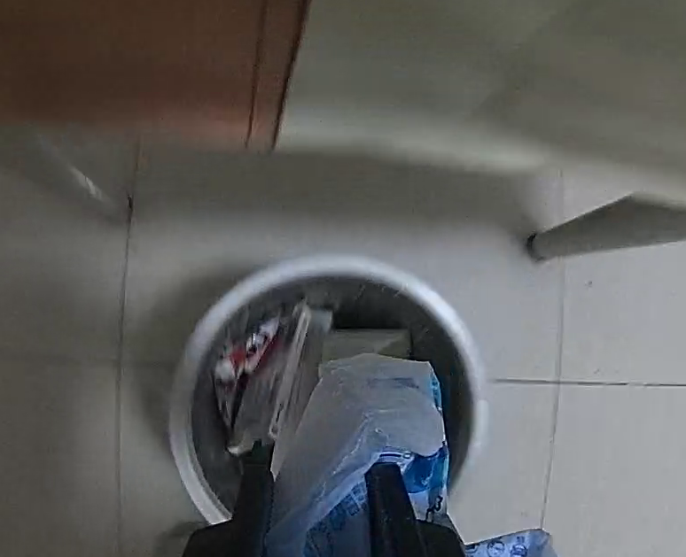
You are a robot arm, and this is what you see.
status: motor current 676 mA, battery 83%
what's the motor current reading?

the motor current is 676 mA.

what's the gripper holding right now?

it's holding a crumpled plastic bag or wrapper, whitish with blue printed parts.

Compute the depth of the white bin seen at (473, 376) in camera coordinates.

16.0 inches.

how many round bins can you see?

just one

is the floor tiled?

yes, the floor is covered in pale tiles.

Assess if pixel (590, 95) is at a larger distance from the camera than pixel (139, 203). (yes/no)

No.

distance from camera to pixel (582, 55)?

5.2 inches or so.

